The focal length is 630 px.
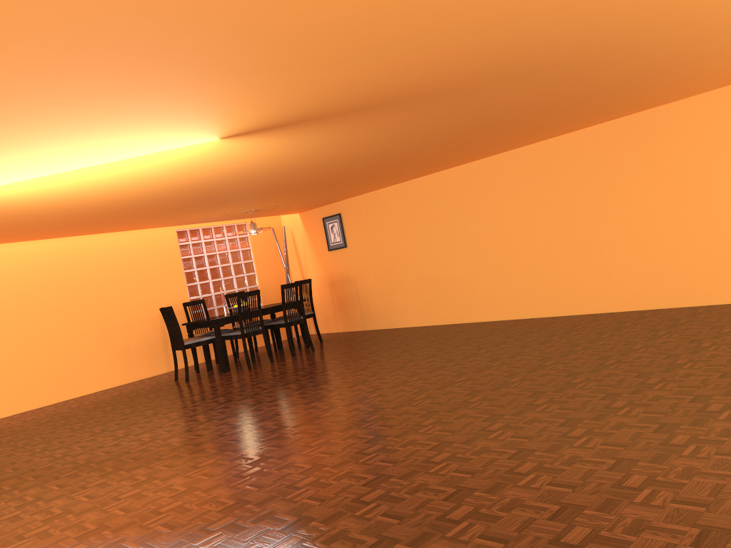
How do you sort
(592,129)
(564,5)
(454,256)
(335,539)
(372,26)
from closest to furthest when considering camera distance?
(335,539) → (372,26) → (564,5) → (592,129) → (454,256)

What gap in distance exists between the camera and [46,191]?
4.11m

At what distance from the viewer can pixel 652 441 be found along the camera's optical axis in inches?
96.4

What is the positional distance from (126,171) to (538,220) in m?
3.95

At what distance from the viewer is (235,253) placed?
338 inches

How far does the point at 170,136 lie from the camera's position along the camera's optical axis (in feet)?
10.8

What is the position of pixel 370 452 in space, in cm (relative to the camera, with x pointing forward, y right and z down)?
(297, 3, 84)

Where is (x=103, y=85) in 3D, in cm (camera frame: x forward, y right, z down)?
(237, -98, -70)

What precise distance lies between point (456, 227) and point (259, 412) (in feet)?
11.4

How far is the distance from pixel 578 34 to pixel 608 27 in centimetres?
13

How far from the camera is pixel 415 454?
2.83 metres

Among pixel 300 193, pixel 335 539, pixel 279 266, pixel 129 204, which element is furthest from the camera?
pixel 279 266

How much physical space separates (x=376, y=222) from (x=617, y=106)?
3.47 metres

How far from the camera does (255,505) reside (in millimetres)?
2560

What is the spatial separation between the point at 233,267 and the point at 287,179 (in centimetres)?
329

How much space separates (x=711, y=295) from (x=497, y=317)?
2123 mm

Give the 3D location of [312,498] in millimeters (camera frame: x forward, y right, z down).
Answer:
(2520, -212, 894)

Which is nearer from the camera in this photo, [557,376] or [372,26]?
[372,26]

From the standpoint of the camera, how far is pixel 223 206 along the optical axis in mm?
6546

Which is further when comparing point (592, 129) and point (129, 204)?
point (592, 129)

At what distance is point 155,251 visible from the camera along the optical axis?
7.78 m

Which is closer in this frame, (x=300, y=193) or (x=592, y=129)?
(x=592, y=129)

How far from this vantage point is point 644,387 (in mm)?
3200
